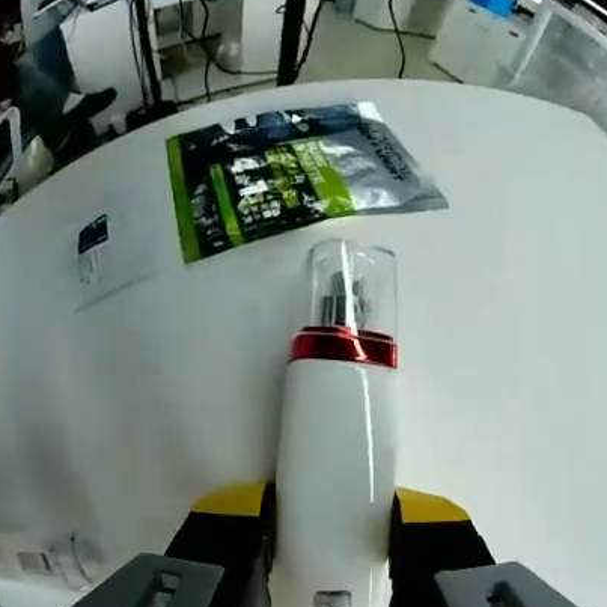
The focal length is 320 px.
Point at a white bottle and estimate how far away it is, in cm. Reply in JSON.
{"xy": [333, 523], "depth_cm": 8.5}
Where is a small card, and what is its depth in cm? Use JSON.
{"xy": [95, 246], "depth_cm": 13.7}
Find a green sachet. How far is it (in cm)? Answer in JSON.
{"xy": [294, 176], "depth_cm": 16.7}
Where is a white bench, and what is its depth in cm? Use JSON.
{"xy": [550, 357], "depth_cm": 16.3}
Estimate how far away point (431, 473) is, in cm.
13.2
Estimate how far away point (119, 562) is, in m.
0.095
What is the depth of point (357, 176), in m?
0.175
